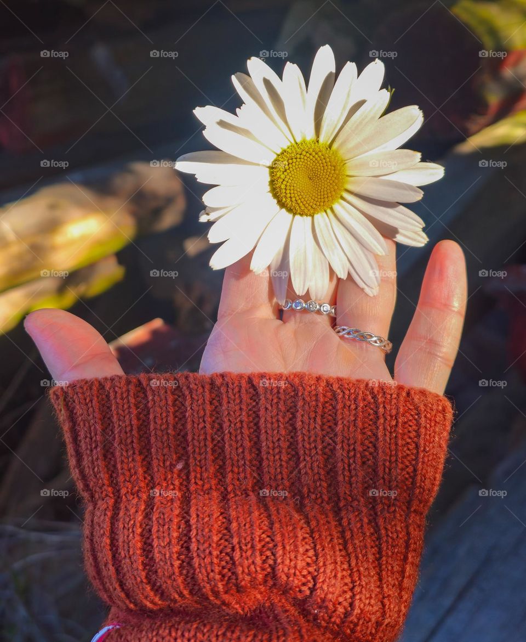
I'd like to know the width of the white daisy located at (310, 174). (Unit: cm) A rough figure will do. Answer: 8 cm.
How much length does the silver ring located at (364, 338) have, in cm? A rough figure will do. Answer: 2 cm.
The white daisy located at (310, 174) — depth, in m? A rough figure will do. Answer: 0.21 m.
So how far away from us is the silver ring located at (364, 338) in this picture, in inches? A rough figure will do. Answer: 9 in.
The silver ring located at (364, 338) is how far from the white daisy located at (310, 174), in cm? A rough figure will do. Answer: 6 cm.
